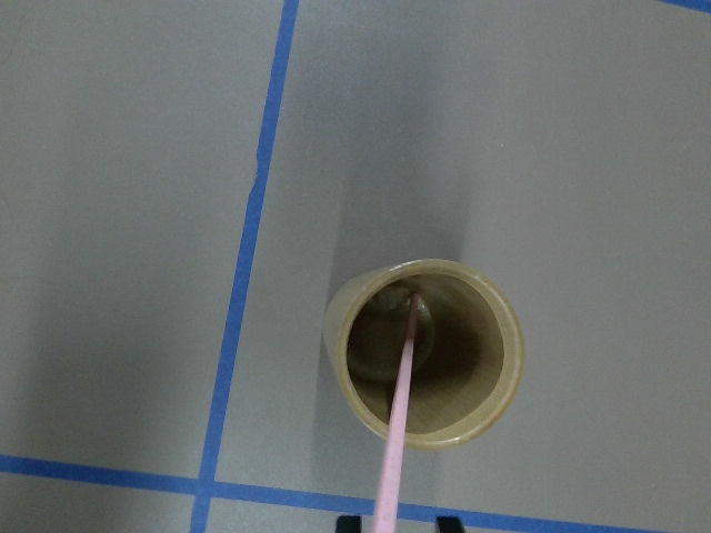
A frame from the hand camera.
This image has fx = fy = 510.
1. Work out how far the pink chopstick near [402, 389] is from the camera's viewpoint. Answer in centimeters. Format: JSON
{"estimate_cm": 23.4}
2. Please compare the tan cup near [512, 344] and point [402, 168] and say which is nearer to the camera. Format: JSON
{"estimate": "tan cup near [512, 344]"}
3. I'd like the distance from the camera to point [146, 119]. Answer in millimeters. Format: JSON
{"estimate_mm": 338}
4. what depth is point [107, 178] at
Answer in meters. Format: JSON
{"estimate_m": 0.332}
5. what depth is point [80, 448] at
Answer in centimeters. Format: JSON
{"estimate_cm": 31.9}
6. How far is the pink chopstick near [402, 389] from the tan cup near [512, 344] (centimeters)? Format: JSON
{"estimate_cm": 5.3}
